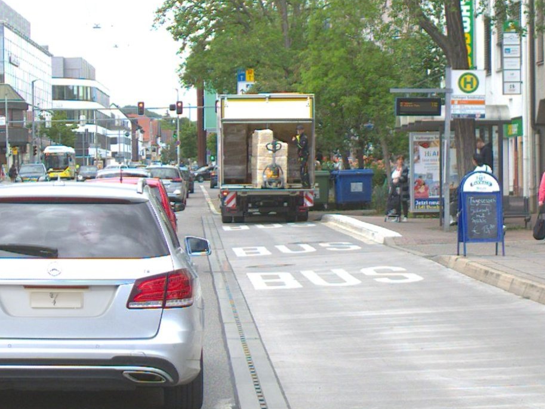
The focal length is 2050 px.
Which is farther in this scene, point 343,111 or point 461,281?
point 343,111

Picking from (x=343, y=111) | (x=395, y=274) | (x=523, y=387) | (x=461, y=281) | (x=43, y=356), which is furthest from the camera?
(x=343, y=111)

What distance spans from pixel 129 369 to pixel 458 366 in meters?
4.83

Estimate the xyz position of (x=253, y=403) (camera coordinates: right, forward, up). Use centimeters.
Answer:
(-12, 1391, -135)

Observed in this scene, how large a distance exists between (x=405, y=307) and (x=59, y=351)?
37.2ft

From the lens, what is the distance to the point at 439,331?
1910 cm

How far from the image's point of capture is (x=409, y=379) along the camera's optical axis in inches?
602

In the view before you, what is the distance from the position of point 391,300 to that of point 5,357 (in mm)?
12349

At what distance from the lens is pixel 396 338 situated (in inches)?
735

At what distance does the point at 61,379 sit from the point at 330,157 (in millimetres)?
48677

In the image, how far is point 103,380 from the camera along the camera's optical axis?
11779 mm

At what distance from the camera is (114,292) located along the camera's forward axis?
1189 cm

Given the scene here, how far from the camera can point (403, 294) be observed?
24.9 m

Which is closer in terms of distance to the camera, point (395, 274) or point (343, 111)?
point (395, 274)

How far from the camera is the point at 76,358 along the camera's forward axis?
38.5 ft

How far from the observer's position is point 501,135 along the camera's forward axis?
49158 millimetres

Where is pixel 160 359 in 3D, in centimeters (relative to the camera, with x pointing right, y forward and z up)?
(-64, 1175, -89)

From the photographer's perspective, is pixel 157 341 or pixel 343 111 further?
pixel 343 111

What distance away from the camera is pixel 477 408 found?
1351 cm

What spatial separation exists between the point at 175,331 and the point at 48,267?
827 millimetres

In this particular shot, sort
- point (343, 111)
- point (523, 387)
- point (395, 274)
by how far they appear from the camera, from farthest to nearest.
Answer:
1. point (343, 111)
2. point (395, 274)
3. point (523, 387)

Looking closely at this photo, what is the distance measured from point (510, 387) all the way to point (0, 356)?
431 centimetres

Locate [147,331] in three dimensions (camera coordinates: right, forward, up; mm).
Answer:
(-724, 11842, -729)
